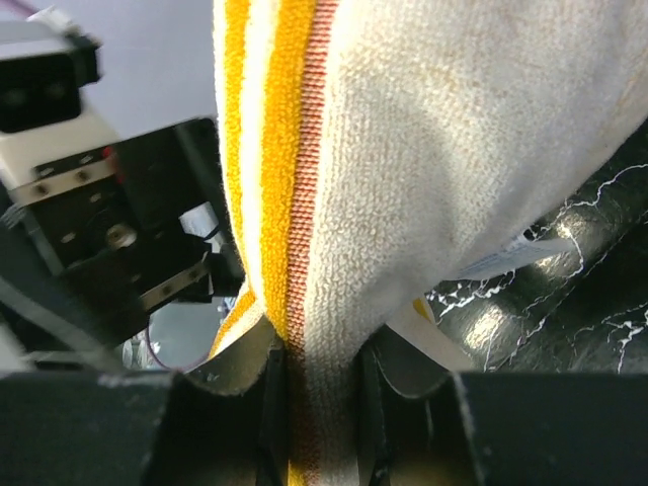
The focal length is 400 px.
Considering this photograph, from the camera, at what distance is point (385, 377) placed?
0.071m

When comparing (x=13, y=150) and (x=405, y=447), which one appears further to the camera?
(x=13, y=150)

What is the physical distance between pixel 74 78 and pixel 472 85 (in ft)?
0.657

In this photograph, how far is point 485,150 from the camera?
0.079m

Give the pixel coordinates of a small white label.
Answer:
(506, 258)

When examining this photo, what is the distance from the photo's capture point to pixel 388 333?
99 millimetres

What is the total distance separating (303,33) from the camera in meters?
0.070

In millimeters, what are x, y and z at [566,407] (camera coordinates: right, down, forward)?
(20, 13, 32)

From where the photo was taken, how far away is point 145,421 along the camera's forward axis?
1.26 inches

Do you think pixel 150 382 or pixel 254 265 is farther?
pixel 254 265

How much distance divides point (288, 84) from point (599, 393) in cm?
6.5

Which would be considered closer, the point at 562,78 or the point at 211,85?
the point at 562,78

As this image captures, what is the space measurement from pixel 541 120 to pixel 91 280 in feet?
0.697

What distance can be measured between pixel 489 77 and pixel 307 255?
1.94 inches

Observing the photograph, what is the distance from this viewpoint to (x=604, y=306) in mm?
260

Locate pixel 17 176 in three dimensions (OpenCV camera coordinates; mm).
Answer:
(-149, -34, 189)

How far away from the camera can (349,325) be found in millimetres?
88

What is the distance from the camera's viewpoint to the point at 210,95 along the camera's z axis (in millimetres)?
704
